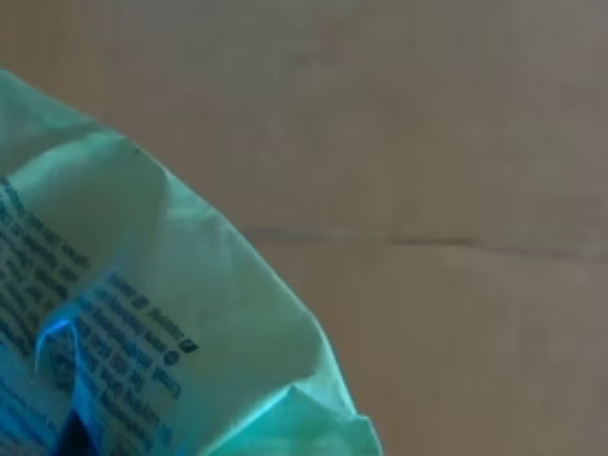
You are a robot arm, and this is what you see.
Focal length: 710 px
how about the surface at 192,73, is it farther than 30 centimetres from the camera
Answer yes or no.
Answer:
No
Depth reading at the surface at 393,169? Write numbers in words.
Answer:
Twenty-five centimetres
What's the camera depth reading for the surface at 341,290? Write numbers in words.
Answer:
Twenty-eight centimetres
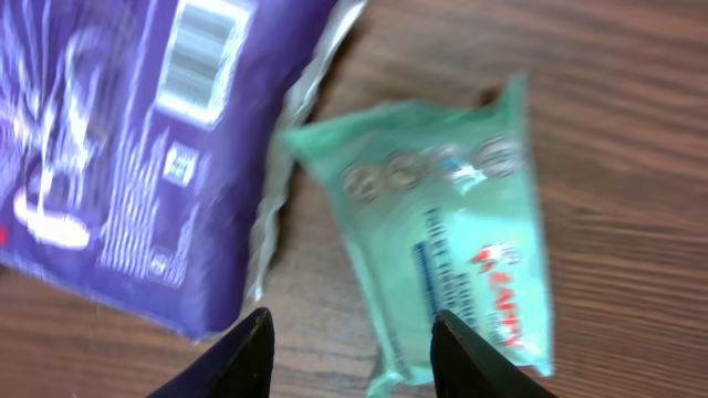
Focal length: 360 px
how about the surface at 207,227, is it farther than 20 centimetres from the camera
Answer yes or no.
Answer:
No
Depth reading at the surface at 308,317? Write numbers in words.
Answer:
Seventeen centimetres
What's the camera depth reading for the surface at 320,379? Write numbers in words.
Answer:
Eighteen centimetres
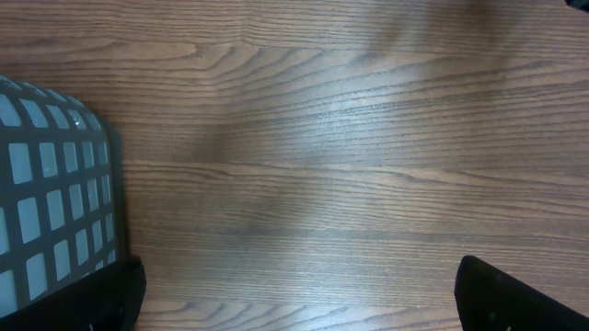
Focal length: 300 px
how about the surface at 515,23, is it farther than 76 centimetres from the camera
Answer yes or no.
Answer:
No
Depth reading at the surface at 490,210? Write numbers in words.
Answer:
Thirty-three centimetres
What's the camera depth reading for the surface at 144,45? Write numbers in words.
Answer:
Thirty centimetres
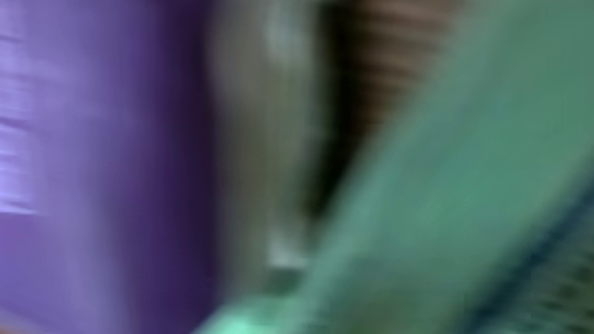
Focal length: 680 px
how about the surface at 223,131, is it farther than 3.4 centimetres from the camera
Answer yes or no.
Answer:
Yes
Depth reading at the surface at 378,133? Write numbers in words.
Answer:
Eleven centimetres
What's the camera depth reading for the surface at 397,215? Write numbers in words.
Answer:
Ten centimetres
